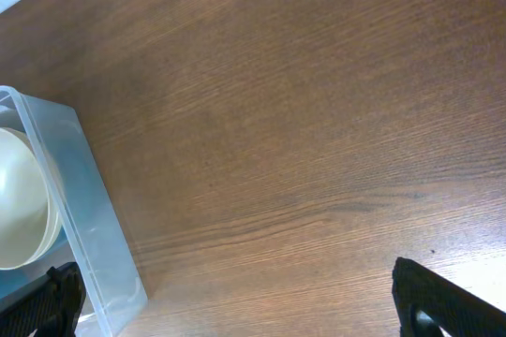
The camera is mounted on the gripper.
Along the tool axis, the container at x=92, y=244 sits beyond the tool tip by 20.6 cm.
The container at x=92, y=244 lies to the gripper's left.
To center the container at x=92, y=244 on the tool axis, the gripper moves 15.9 cm left and 15.4 cm down.
